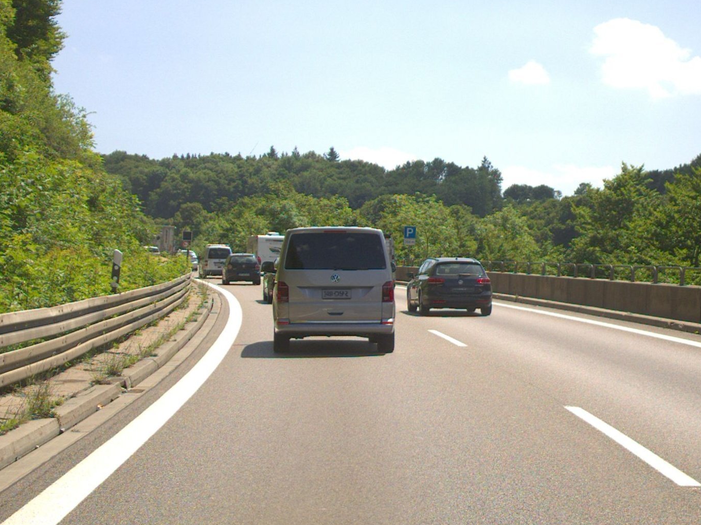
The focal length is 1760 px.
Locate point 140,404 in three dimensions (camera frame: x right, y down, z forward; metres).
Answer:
(-2.11, 1.42, 17.78)

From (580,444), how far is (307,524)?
4.91 m

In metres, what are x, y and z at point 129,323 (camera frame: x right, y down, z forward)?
(-3.16, 0.87, 25.25)

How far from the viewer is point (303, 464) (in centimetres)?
1273

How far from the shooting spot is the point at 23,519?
1003cm

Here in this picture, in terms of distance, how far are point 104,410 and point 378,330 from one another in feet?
30.7

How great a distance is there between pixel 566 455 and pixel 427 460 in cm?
109

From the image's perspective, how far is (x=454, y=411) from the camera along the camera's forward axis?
56.3 feet

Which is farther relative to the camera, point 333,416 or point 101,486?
point 333,416

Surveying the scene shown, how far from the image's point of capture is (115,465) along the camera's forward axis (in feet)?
41.5

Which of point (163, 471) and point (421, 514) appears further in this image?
point (163, 471)

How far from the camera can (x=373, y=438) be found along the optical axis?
14.6 m

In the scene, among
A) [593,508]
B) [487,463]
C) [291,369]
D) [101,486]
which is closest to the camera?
[593,508]

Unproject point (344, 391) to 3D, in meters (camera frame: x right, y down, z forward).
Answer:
(-0.06, 1.41, 19.45)

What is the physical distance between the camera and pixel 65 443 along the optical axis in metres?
14.2

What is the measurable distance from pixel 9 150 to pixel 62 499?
22968mm

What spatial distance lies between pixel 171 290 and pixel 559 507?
24.2 metres

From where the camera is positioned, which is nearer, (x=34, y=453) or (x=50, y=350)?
(x=34, y=453)

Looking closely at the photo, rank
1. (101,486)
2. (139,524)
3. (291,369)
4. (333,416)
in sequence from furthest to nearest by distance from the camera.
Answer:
(291,369)
(333,416)
(101,486)
(139,524)

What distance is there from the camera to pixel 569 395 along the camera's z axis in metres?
18.9

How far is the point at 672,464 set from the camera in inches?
506

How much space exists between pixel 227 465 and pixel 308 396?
6.20 metres

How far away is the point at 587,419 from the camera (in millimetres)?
16119
